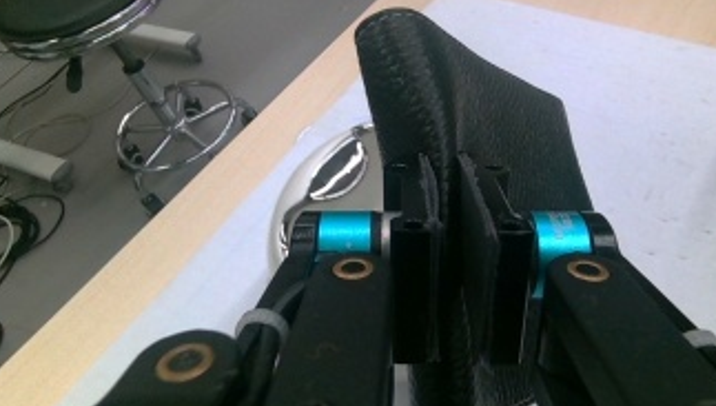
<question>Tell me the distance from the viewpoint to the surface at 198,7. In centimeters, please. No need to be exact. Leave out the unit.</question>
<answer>183</answer>
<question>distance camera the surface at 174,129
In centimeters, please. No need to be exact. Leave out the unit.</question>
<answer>127</answer>
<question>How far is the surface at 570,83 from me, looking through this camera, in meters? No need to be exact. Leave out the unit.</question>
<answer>0.39</answer>
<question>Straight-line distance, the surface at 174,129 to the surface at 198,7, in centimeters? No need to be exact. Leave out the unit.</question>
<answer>79</answer>
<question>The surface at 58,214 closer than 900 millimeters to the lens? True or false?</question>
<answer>False</answer>
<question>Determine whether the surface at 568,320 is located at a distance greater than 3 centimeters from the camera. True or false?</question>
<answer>True</answer>
